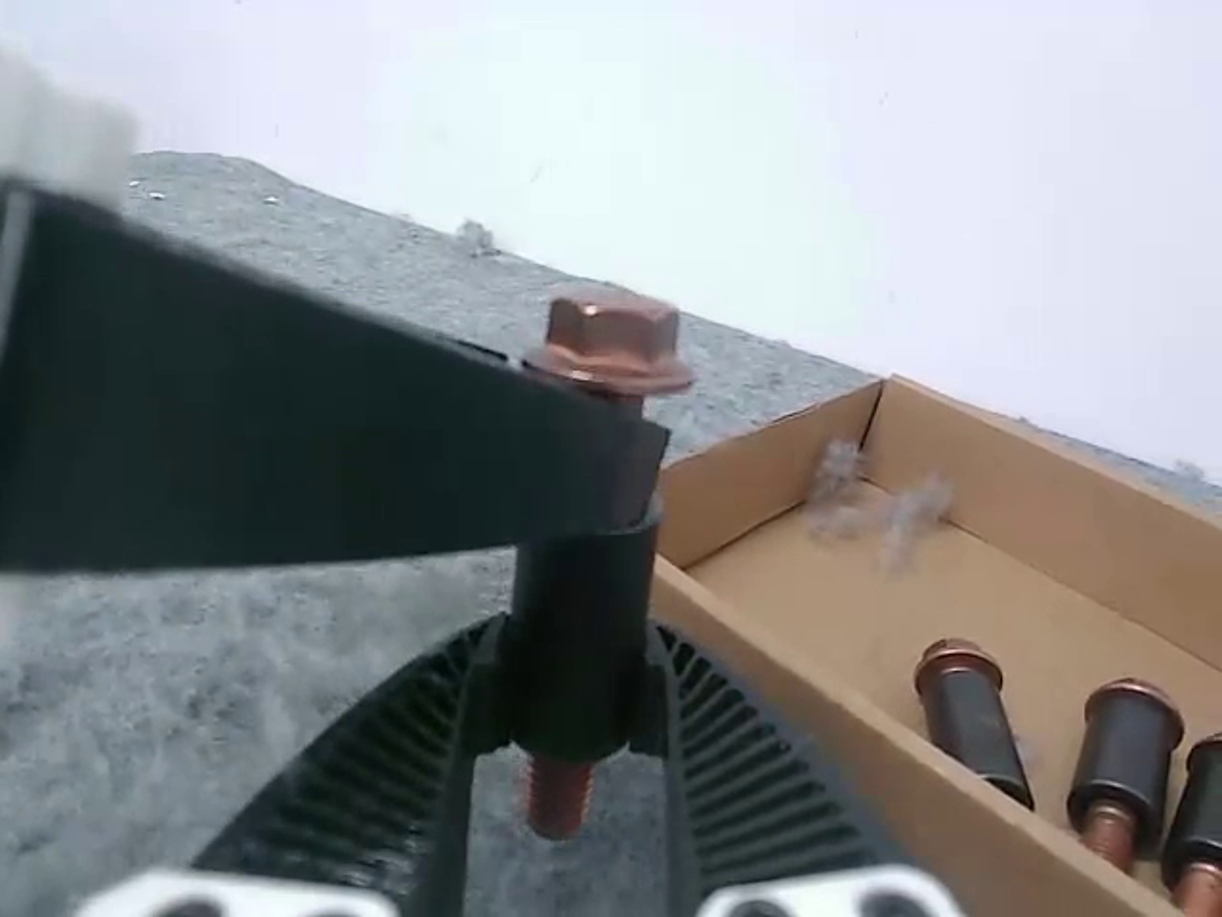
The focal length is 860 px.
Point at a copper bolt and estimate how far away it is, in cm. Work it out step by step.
Location: (608, 346)
Opposite edges: (546, 327), (682, 361)
Span in pixels = sqrt((682 - 546)^2 + (361 - 327)^2) = 140 px
Actual span: about 1.8 cm
Depth = focal length * actual span / span in pixels = 860 * 1.8 / 140 = 11.1 cm
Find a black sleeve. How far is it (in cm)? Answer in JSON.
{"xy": [571, 612], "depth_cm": 11.4}
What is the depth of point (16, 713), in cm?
18.9
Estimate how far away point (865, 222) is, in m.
0.412
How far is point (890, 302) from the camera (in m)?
0.420
